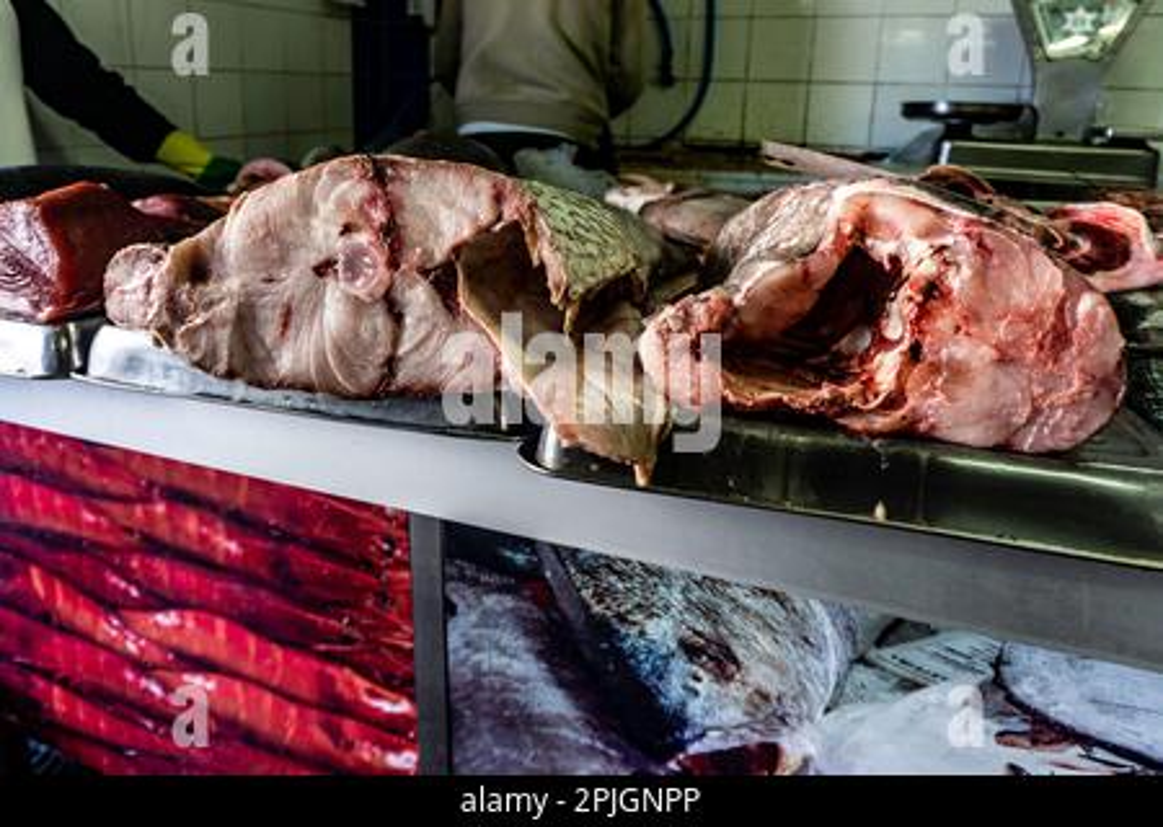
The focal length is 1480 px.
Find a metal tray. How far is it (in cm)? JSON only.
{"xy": [197, 383], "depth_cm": 115.9}
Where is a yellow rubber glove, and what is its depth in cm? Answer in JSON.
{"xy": [197, 161], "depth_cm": 223.6}
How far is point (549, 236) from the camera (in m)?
1.04
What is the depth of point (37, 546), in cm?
153.2
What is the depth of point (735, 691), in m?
1.22
